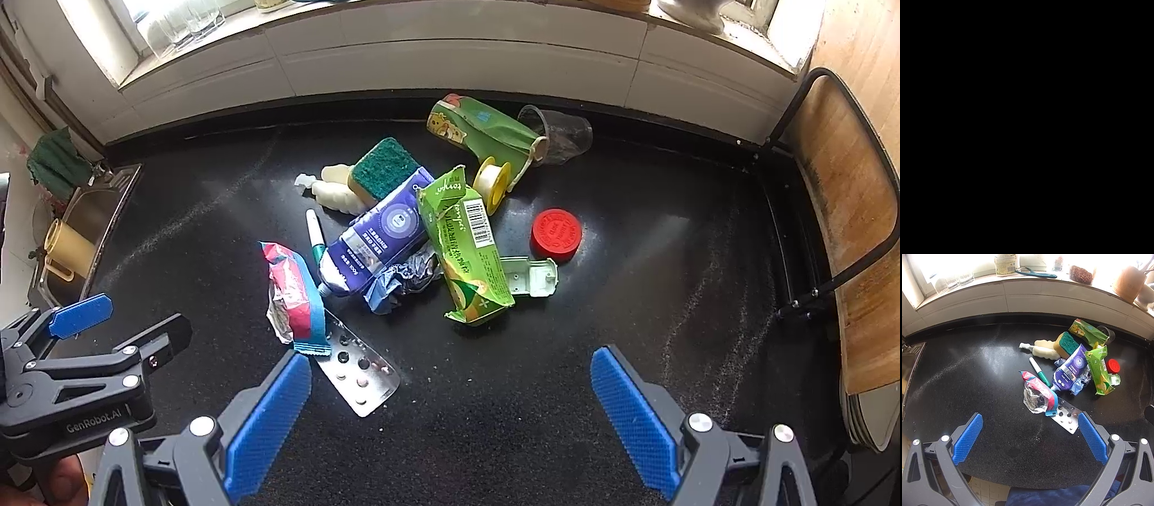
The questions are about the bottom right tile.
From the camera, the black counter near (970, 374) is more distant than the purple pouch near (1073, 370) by 0.054 m.
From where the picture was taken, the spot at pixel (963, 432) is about 0.078 m away.
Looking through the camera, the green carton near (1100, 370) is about 0.243 m away.
